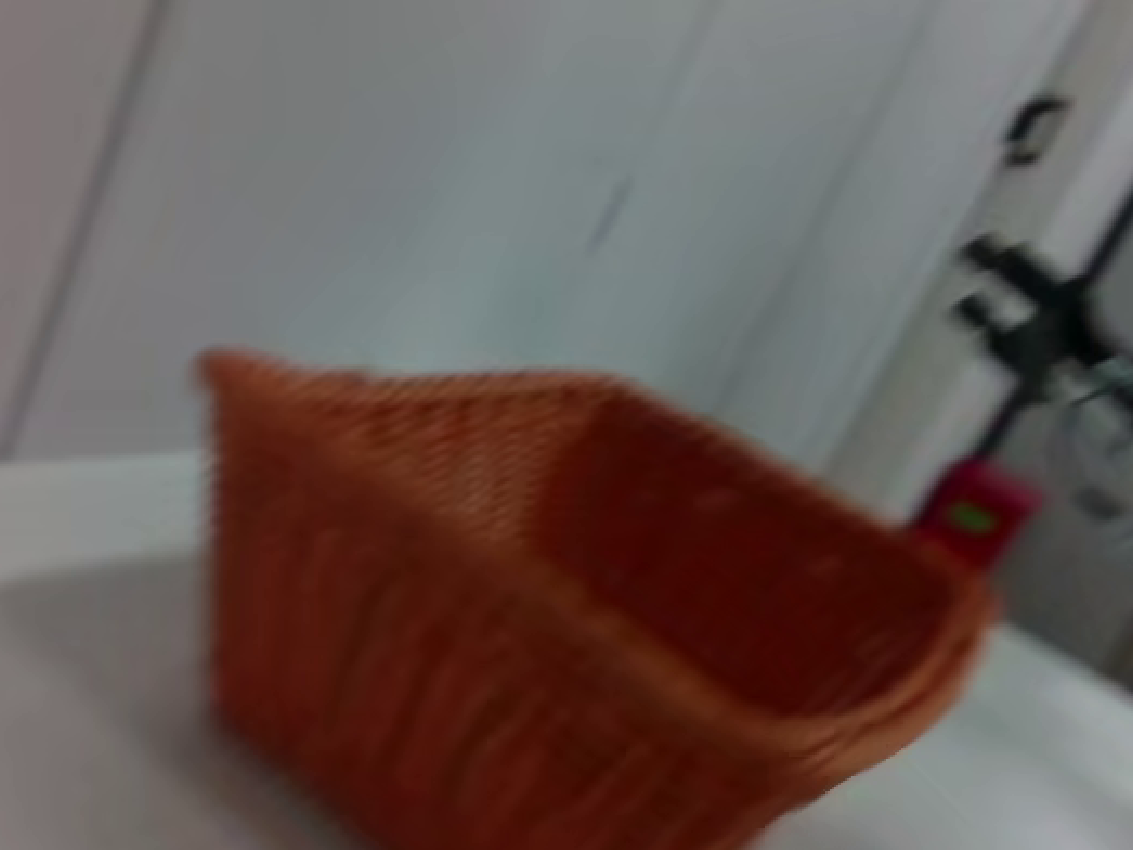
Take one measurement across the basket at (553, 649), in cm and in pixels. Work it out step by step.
Real span ≈ 18.2 cm
Edges: (216, 472), (814, 797)
Span in pixels = √((814 - 216)² + (797 - 472)²) = 681 px
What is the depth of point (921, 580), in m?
0.52
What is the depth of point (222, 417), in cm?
36.4
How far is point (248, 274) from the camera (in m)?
0.57
